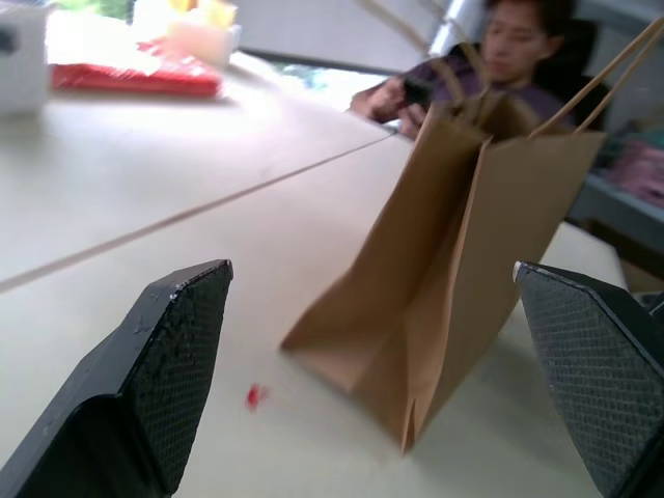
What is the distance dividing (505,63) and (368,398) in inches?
42.56

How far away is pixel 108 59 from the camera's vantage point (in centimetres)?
44.8

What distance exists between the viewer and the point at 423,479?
7.79 inches

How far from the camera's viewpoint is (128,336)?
0.064m

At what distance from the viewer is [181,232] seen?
0.926ft

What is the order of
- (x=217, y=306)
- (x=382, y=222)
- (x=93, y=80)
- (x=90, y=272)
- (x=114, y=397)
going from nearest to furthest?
(x=114, y=397) < (x=217, y=306) < (x=382, y=222) < (x=90, y=272) < (x=93, y=80)

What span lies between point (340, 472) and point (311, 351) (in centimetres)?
6.6

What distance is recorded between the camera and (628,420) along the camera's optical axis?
0.063m

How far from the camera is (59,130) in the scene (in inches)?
13.43

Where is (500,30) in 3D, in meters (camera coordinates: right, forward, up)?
(0.425, 1.015, 0.550)

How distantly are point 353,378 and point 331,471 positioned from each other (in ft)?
0.174

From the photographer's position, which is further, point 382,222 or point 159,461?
point 382,222

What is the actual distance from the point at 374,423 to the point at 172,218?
19.4cm

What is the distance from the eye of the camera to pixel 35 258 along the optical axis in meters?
0.228

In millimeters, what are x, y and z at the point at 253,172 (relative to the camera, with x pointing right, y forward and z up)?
(-75, 396, 74)

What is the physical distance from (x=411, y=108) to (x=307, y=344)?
82.0cm

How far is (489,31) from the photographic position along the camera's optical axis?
3.423 feet

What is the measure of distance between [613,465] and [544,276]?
39 mm

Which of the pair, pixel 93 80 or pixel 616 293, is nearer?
pixel 616 293

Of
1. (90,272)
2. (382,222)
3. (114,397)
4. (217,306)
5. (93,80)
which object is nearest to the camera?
(114,397)

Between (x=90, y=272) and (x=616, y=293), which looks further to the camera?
(x=90, y=272)

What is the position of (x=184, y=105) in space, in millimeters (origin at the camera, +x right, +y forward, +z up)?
(-173, 477, 169)

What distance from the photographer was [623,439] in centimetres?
6.4
